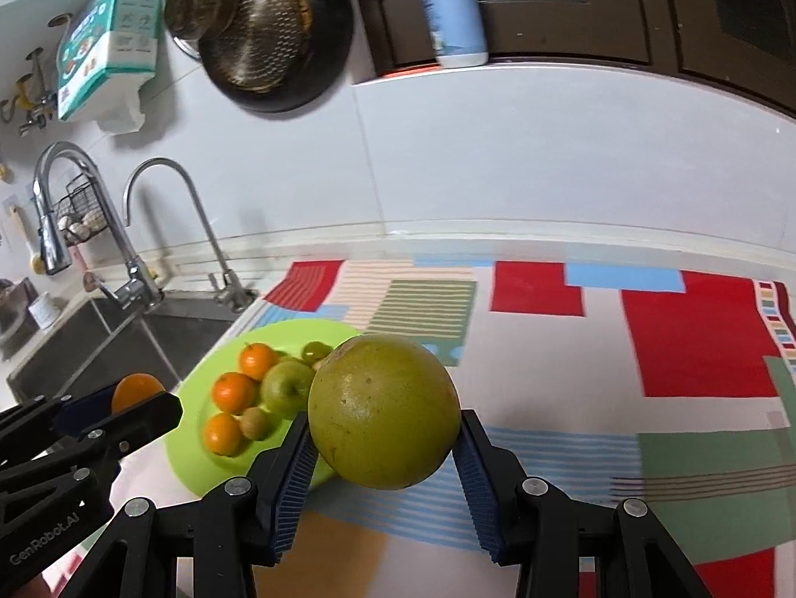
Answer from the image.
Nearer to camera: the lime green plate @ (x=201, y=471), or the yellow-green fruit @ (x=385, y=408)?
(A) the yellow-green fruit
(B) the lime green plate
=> (A) the yellow-green fruit
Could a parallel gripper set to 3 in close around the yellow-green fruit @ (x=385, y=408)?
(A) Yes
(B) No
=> (A) Yes
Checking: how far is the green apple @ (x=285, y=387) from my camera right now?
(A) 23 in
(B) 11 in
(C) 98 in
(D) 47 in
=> (B) 11 in
